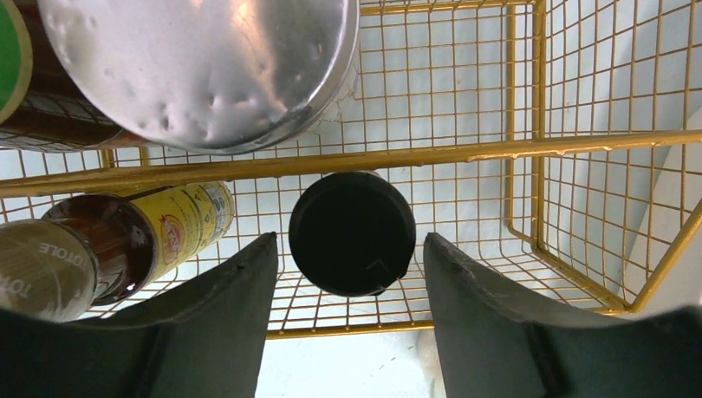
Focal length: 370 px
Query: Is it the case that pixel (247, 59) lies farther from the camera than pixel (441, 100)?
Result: No.
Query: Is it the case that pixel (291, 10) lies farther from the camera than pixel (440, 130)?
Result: No.
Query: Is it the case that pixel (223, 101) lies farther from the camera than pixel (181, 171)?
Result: No.
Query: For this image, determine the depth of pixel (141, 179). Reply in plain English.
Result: 0.100 m from the camera.
